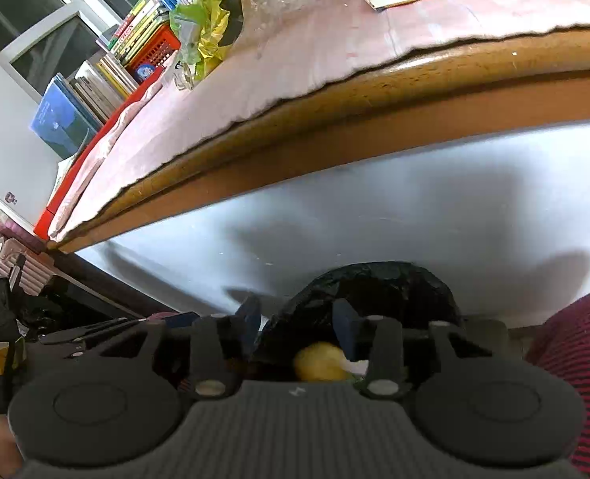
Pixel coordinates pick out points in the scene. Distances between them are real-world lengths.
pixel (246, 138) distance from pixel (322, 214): 6 in
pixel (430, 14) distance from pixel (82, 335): 12 in
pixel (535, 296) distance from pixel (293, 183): 17 in
